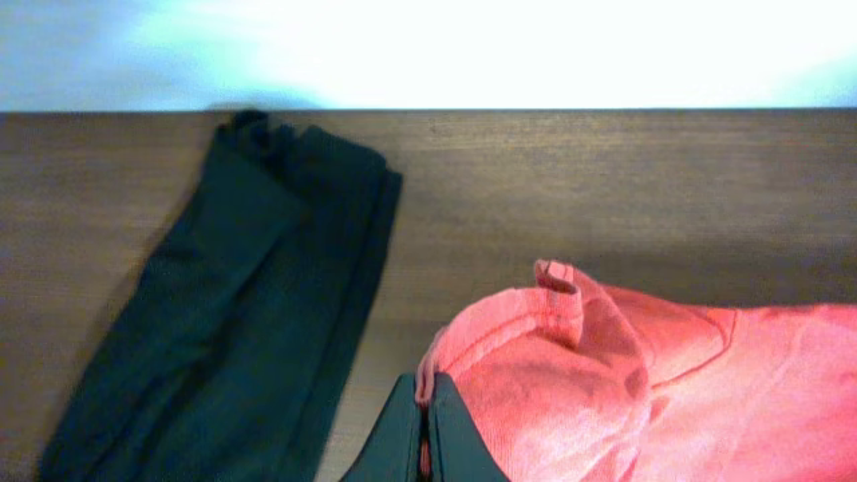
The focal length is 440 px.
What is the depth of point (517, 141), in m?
0.309
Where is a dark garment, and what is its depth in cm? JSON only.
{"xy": [204, 402], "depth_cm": 26.5}
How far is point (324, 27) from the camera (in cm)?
23.0
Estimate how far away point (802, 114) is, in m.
0.303
